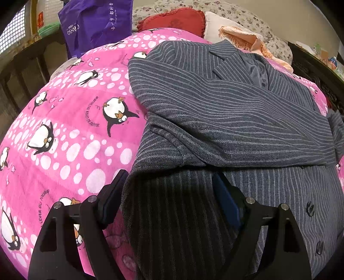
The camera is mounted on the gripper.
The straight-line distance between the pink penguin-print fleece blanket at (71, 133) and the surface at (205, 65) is 226 mm.
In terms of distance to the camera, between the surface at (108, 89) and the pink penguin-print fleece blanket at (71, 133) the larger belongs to the surface at (108, 89).
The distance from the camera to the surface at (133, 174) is 97 mm.
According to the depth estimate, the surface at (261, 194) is 93 mm from the camera.
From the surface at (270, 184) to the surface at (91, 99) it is 237 mm.
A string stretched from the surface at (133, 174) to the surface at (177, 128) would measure 52 mm.
